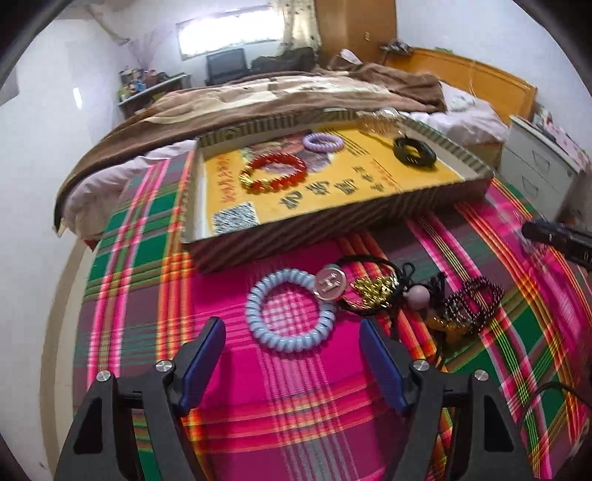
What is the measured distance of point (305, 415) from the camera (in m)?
0.10

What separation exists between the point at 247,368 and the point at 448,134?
89.0 cm

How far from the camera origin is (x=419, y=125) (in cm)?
26.8

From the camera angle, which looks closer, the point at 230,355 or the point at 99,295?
the point at 230,355

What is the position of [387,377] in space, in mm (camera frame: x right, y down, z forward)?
(38, 48, 77)

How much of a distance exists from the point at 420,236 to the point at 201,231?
187mm

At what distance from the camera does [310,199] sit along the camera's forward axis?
20.0 cm

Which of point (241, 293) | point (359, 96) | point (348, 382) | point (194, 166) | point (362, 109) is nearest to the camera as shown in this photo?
point (348, 382)

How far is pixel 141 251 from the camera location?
184 mm

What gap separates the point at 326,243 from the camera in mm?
170

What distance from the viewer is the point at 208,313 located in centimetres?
14.1

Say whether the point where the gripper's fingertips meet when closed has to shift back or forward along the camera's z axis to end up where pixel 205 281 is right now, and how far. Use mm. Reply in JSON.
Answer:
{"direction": "forward", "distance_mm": 27}

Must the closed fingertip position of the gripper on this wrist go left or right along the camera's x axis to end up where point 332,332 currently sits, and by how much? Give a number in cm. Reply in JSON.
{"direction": "right", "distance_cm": 2.3}

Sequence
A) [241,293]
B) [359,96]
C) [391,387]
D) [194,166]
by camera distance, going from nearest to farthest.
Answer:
[391,387] → [241,293] → [194,166] → [359,96]

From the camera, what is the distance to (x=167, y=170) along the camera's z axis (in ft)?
0.96

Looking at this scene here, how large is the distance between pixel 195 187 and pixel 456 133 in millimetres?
881

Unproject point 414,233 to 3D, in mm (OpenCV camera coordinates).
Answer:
(102, -22, 171)

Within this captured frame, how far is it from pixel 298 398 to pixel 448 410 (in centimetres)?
8.9

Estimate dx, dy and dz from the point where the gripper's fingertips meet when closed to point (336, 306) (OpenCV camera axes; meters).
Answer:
(0.027, -0.006, 0.006)

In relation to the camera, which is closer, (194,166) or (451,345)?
(451,345)

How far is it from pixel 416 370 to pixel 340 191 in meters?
0.17

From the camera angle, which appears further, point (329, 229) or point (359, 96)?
point (359, 96)

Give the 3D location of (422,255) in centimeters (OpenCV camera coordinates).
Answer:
(10.0, -0.2, 15.6)

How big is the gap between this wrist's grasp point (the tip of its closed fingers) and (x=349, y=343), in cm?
3.6

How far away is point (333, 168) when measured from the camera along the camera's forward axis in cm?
23.3

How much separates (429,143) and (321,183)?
0.682 ft

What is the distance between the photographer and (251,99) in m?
0.73
